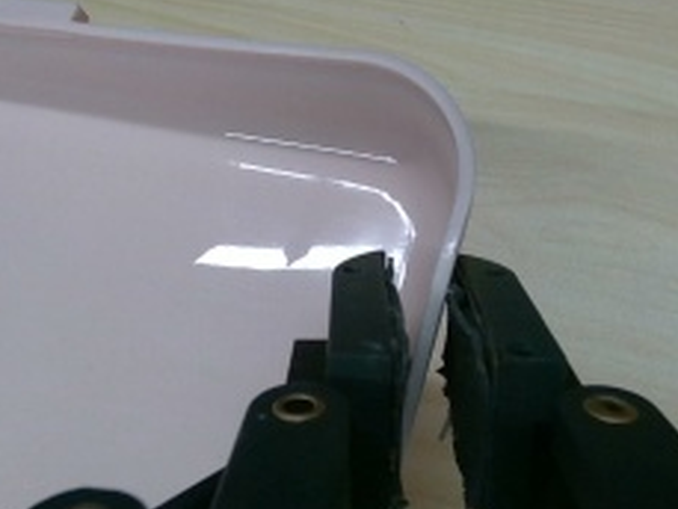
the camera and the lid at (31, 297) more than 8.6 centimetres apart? yes
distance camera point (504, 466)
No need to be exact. Roughly 7 centimetres from the viewpoint.
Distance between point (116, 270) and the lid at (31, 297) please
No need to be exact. It comes to 3 centimetres.
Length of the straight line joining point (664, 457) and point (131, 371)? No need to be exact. 14 centimetres
